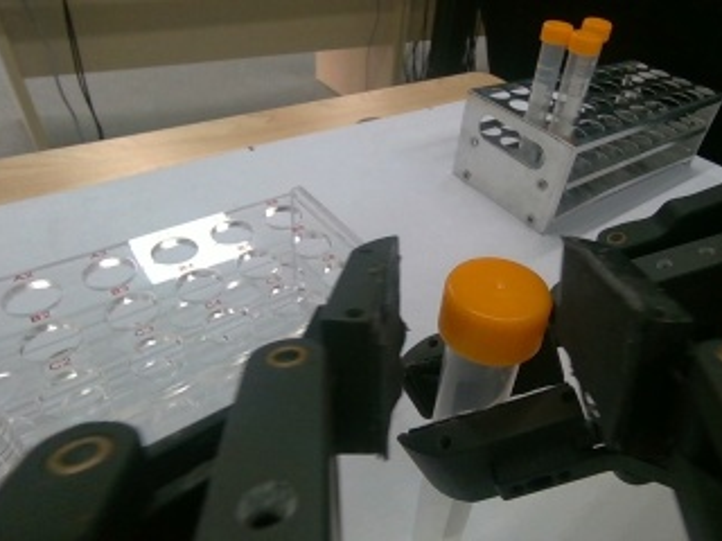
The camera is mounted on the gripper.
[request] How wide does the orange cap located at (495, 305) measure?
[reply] approximately 2.0 cm
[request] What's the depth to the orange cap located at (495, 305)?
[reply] approximately 9.3 cm
